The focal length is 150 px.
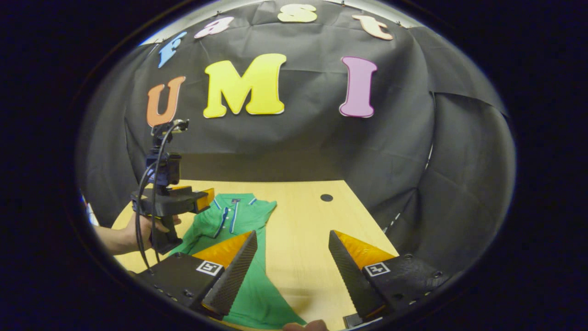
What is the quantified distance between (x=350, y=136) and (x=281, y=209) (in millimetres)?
430

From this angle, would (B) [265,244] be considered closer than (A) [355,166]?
Yes

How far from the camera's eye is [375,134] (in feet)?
1.841

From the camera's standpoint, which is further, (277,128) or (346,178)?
(346,178)

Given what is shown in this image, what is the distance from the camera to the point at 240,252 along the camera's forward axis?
0.318ft

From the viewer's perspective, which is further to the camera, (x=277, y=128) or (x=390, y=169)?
(x=390, y=169)

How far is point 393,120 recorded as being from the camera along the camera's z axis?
524 mm

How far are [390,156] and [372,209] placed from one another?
1.103ft

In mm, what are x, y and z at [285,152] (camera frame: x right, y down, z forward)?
(-40, -76, 594)

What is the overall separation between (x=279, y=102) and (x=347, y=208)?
0.520 metres

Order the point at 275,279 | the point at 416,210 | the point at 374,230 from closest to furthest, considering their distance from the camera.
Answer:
1. the point at 275,279
2. the point at 374,230
3. the point at 416,210

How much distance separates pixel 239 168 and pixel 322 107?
45.6cm

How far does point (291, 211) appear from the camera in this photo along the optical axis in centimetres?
50.3

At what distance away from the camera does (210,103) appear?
1.550ft

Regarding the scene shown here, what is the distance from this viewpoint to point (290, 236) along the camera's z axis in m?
0.397

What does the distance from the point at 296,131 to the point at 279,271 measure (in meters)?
0.523

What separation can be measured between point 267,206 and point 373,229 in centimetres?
38.8

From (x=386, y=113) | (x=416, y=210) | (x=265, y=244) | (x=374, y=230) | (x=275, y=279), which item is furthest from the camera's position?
(x=416, y=210)

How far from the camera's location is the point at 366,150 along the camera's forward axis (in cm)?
60.0

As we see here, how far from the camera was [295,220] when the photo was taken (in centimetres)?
46.1

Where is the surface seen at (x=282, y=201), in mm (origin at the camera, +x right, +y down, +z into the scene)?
(-47, 140, 559)

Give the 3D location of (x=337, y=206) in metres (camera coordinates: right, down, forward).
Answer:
(0.164, 0.162, 0.537)

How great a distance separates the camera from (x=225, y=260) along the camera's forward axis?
0.267 ft
